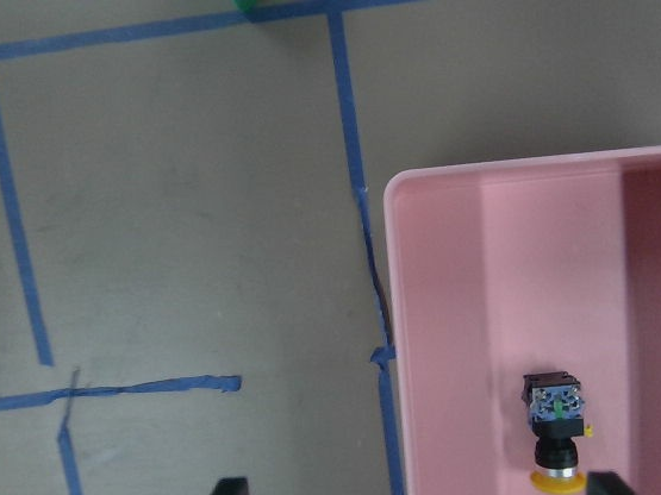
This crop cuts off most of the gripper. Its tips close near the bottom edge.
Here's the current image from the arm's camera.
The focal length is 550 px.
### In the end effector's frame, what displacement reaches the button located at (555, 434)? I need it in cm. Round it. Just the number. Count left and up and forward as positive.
(-11, -6, 20)

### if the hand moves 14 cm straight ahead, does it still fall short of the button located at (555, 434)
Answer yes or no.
yes

